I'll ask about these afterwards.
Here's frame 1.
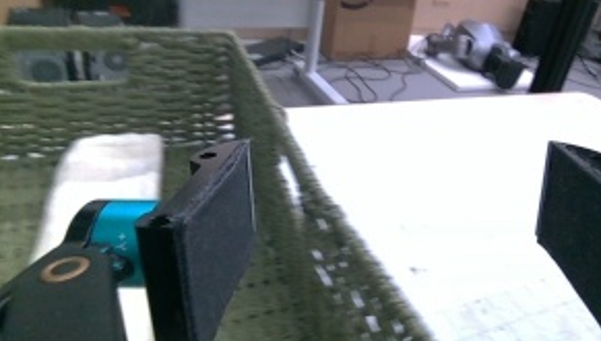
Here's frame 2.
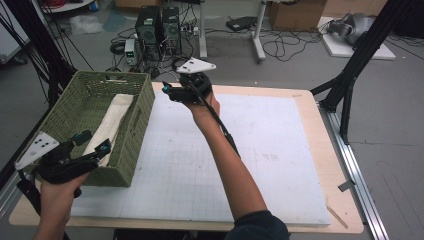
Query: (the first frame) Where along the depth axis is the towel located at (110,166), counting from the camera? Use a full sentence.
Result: Seen from the camera, the towel located at (110,166) lies at a depth of 0.381 m.
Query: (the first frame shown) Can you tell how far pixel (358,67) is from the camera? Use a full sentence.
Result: Judging by eye, pixel (358,67) is 2.575 m from the camera.
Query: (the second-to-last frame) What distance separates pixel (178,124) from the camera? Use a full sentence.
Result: In camera coordinates, pixel (178,124) has a depth of 0.437 m.
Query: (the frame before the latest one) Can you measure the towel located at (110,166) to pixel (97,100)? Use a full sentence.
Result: As the crow flies, the towel located at (110,166) to pixel (97,100) is 0.066 m.
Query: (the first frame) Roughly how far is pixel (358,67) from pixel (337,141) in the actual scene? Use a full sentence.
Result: Measured in 3D, the distance from pixel (358,67) to pixel (337,141) is 2.172 m.
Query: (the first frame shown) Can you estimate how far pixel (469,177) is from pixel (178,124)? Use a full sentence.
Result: A string stretched from pixel (178,124) to pixel (469,177) would measure 0.300 m.
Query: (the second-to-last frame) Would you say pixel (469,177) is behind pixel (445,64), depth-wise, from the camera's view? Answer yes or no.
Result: no
